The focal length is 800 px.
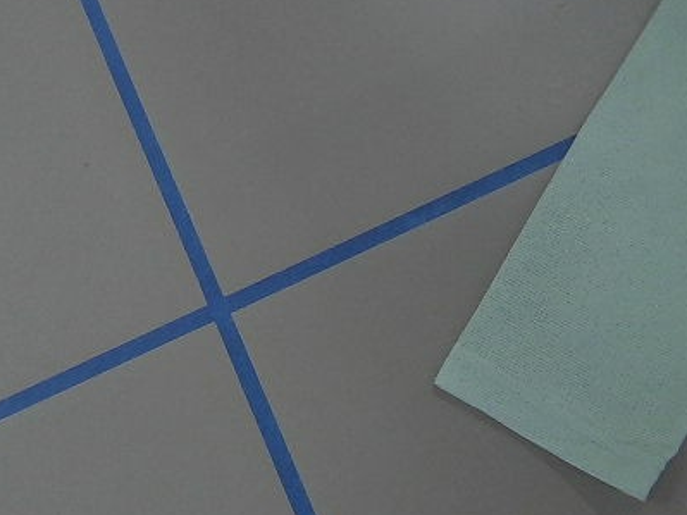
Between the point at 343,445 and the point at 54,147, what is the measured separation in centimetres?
24.4

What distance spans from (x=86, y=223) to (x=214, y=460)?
0.509ft

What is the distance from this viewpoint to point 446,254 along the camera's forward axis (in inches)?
17.70

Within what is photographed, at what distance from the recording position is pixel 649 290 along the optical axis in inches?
17.30

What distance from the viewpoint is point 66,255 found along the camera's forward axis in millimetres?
461

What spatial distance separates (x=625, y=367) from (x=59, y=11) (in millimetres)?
396

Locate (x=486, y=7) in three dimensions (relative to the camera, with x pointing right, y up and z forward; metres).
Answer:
(0.086, 0.150, 0.477)

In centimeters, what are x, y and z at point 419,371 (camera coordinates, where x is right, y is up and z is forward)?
(4.1, -6.1, 43.8)

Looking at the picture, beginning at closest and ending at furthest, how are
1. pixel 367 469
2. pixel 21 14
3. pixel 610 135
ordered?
1. pixel 367 469
2. pixel 610 135
3. pixel 21 14

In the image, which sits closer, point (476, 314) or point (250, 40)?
point (476, 314)

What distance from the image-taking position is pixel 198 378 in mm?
443

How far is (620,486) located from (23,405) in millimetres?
321

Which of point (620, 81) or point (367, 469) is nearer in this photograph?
point (367, 469)

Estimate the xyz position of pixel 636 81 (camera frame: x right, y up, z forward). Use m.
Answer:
(0.168, 0.101, 0.463)

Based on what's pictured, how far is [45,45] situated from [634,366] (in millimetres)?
392

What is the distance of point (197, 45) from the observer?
0.48m

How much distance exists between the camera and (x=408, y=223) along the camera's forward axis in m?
0.45

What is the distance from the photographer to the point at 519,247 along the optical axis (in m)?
0.45

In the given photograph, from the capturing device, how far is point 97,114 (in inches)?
18.77

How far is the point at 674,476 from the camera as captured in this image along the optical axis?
421 millimetres

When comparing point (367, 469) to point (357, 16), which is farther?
point (357, 16)

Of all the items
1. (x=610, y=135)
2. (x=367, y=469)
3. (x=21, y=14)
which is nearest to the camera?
(x=367, y=469)

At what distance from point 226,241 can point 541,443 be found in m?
0.20
